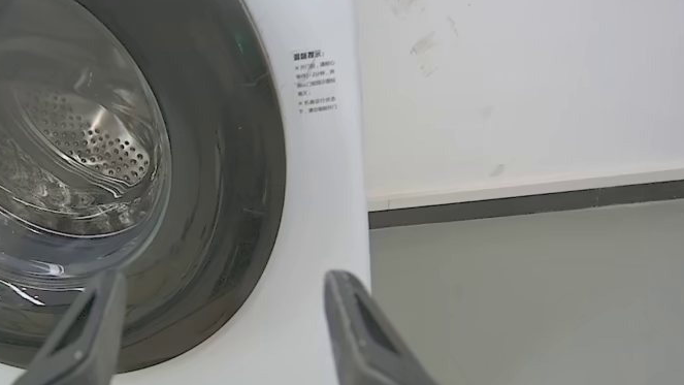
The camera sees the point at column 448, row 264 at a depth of 101.5 cm.
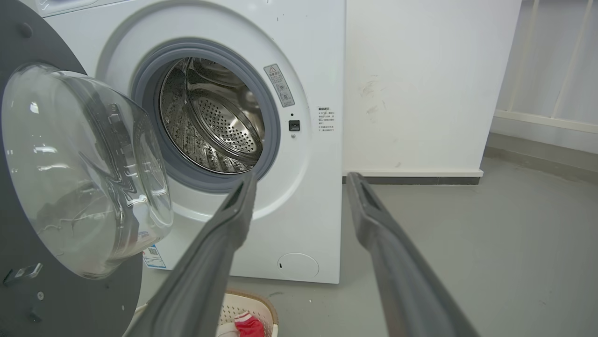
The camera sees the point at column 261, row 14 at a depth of 37.5 cm.
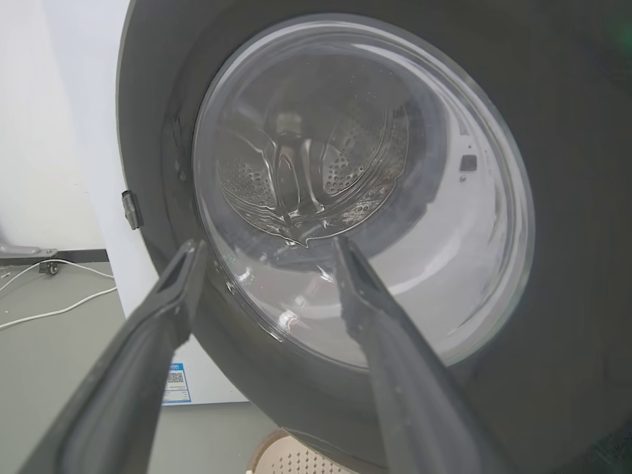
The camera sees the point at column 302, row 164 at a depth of 45.2 cm.
